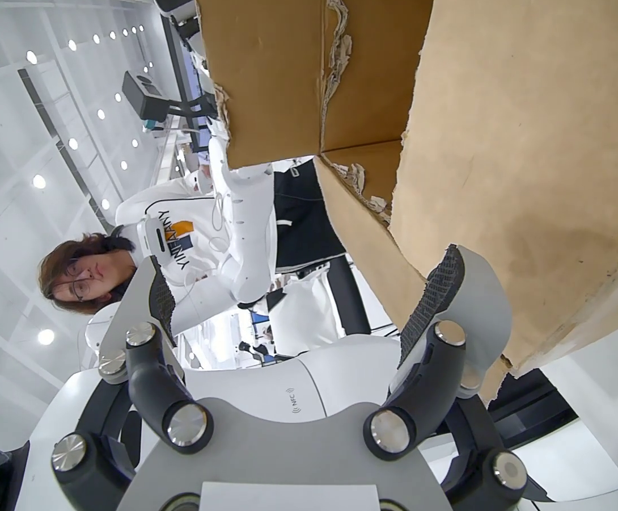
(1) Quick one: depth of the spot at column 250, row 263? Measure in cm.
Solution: ~60.0cm
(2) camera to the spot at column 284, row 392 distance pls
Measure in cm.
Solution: ~42.4cm
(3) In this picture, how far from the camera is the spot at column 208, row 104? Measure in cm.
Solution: ~36.6cm
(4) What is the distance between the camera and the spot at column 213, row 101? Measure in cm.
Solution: ~36.0cm
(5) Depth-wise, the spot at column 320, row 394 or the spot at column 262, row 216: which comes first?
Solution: the spot at column 320, row 394
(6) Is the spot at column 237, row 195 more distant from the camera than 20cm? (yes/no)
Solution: yes
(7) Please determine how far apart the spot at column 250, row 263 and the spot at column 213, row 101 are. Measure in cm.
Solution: ~33.4cm
